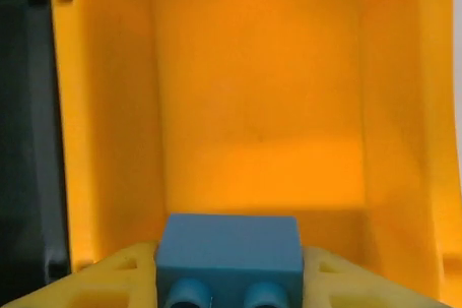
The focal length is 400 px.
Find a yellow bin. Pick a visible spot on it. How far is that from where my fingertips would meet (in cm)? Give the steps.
Where the fingertips would meet: pixel (231, 268), depth ≈ 9.4 cm
Yellow bin: pixel (253, 29), depth ≈ 19.1 cm
Ahead = object depth - fingertip depth = 19.1 - 9.4 = 9.7 cm
Right of the fingertips ≈ 1.2 cm
Down from the fingertips ≈ -8.0 cm
Distance = √(ahead² + right² + down²) = √(9.7² + 1.2² + (-8.0)²) = 12.6 cm
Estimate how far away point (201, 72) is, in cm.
19.5
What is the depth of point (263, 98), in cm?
19.2
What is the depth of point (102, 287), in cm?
7.2
